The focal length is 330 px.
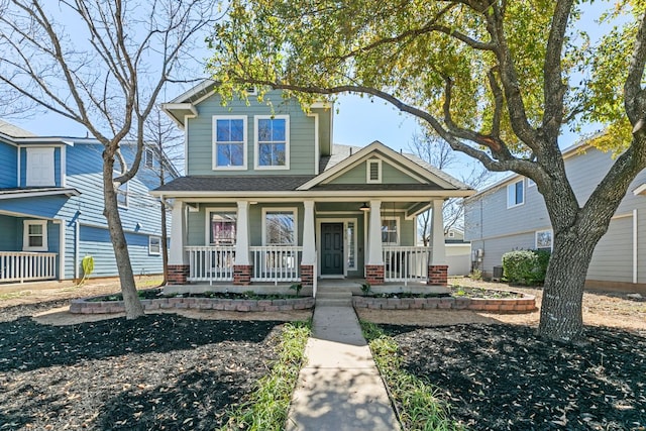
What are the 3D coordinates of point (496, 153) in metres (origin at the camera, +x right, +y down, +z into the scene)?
(3.08, -1.10, 5.91)

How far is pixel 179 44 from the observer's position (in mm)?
7012

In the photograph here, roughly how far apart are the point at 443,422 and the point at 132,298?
19.1 ft

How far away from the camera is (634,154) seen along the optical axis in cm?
457

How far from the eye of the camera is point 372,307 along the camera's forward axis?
795 centimetres

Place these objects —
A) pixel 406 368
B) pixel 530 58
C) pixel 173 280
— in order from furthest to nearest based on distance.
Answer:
pixel 173 280 → pixel 530 58 → pixel 406 368

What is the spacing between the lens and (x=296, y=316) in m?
7.12

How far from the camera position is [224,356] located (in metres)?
4.44

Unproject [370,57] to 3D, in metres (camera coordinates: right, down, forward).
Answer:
(1.11, -3.66, 7.66)

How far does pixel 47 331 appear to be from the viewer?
5.84m

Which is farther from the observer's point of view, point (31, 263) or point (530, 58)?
point (31, 263)

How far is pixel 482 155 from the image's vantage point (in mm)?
5750

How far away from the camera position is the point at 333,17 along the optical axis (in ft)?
20.3

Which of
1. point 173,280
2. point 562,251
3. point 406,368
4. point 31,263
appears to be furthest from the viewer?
point 31,263

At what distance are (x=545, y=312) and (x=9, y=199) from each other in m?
15.5

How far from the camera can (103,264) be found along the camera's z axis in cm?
1534

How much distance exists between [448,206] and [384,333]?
17913 mm

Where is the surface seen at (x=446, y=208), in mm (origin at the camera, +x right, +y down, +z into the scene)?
(8119, -464, 21797)

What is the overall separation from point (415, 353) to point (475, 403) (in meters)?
1.37

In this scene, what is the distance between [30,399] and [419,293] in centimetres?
773

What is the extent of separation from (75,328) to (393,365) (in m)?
5.61

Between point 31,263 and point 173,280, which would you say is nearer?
point 173,280

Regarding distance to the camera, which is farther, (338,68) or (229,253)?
(229,253)
